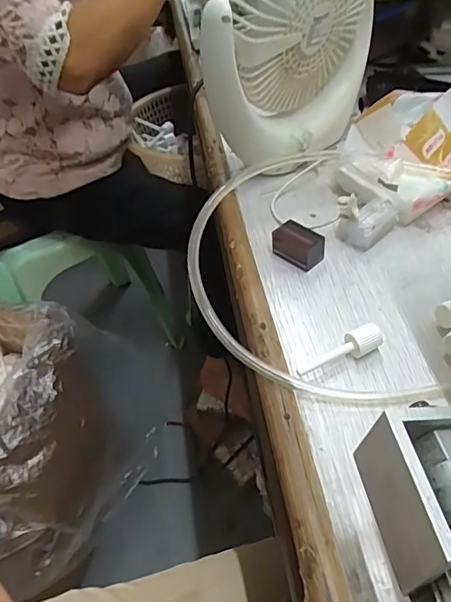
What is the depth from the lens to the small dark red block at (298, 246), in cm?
40.8
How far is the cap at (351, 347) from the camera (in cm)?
33.4
